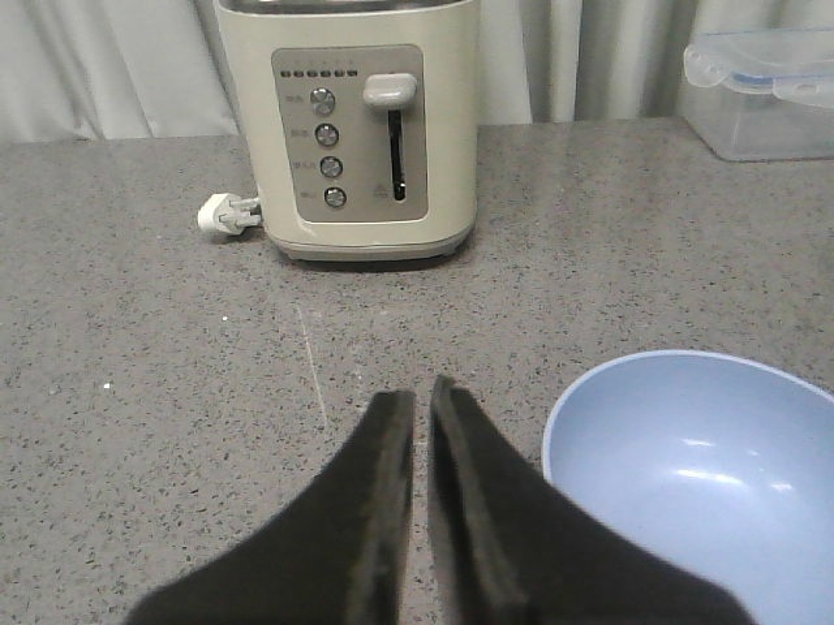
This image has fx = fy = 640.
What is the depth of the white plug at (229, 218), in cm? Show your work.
Real size ≈ 2.9 cm
Edges: (228, 233), (231, 194)
Size in pixels = √((231 - 228)² + (233 - 194)²) = 39 px
Distance = focal length · real size / size in pixels = 640 · 2.9 / 39 = 47.6 cm
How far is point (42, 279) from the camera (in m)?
0.447
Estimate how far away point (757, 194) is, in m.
0.503
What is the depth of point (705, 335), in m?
0.376
